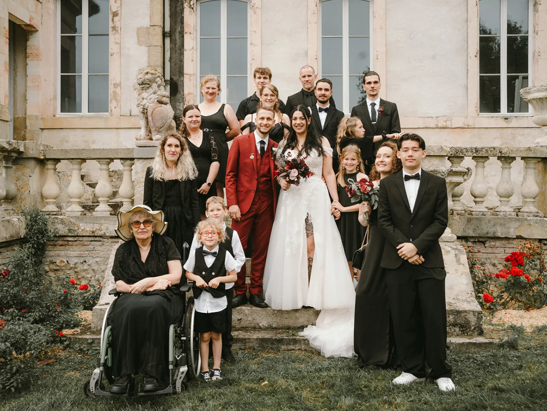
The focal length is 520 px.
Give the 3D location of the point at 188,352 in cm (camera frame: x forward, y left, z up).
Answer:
(399, 65, -112)

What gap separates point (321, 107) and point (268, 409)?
3632 millimetres

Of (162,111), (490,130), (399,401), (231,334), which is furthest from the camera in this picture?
(490,130)

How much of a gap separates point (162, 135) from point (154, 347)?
10.4 ft

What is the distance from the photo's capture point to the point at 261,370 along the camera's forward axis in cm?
429

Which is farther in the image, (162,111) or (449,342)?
(162,111)

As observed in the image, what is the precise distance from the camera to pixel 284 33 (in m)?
10.2

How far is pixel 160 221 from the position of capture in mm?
4340

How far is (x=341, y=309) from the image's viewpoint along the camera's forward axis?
4996 millimetres

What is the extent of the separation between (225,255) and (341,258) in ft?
4.25

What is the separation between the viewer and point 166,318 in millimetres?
3929

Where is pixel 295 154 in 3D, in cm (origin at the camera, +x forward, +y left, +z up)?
(509, -21, 50)

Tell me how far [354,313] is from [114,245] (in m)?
3.59

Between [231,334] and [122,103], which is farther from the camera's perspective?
[122,103]

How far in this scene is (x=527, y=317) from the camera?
19.0ft

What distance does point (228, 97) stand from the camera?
10.5 metres

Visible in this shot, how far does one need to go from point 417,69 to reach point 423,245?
7.10 m

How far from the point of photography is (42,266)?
22.8 ft

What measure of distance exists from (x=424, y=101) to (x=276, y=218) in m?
6.12

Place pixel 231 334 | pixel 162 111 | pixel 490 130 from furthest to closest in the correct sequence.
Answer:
pixel 490 130 > pixel 162 111 > pixel 231 334

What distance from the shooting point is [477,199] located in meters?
6.93

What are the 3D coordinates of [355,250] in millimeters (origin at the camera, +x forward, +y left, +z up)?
(5246, -828, -457)

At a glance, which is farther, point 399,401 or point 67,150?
point 67,150
